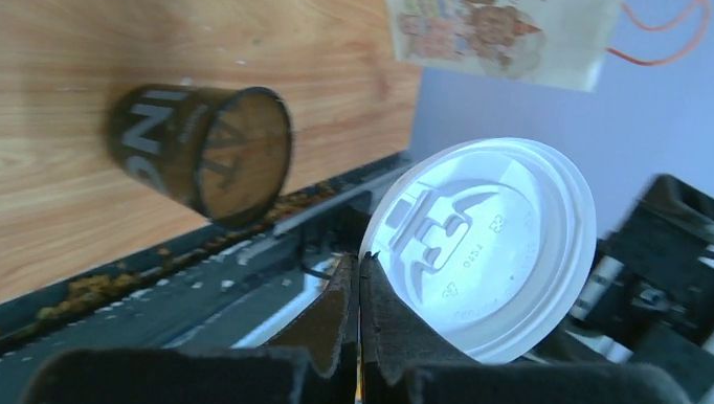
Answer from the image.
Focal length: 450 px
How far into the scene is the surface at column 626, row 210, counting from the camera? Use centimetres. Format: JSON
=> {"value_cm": 75.4}
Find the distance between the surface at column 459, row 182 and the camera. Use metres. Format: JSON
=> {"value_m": 0.154}
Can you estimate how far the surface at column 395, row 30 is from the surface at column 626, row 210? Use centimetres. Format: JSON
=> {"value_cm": 49.3}
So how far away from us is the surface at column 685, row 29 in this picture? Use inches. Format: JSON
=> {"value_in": 26.1}
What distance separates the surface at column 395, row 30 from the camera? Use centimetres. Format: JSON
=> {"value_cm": 62.3}
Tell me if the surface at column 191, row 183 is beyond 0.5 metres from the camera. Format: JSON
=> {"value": false}
